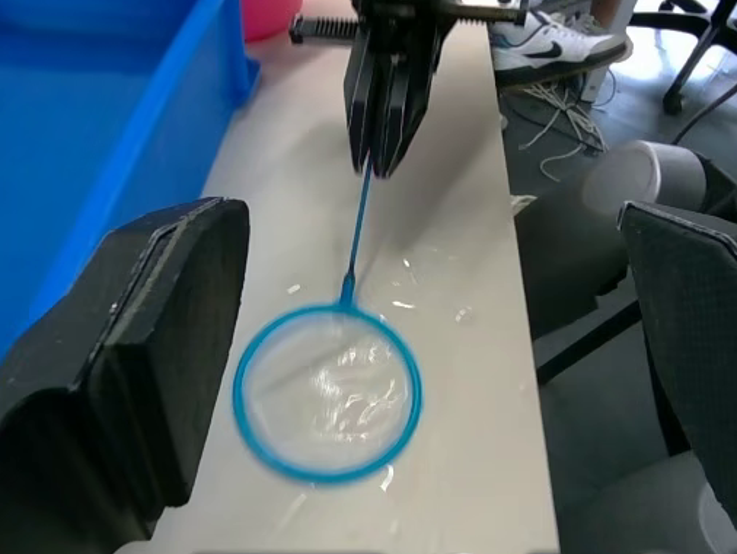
Operator: How much distance separates the camera from the spot at pixel 83,438, in centimeters?
Robot: 6.0
Operator: Give me the range from the camera to the spot at pixel 131,519. (Unit: centimeters)
Robot: 6.9
Operator: What's the distance to the spot at pixel 691,247 from the camera position, in centimeters?
Robot: 7.7
Operator: So is the spot at pixel 150,528 further from the camera than 5 cm, would you say? True or false?
Robot: True.
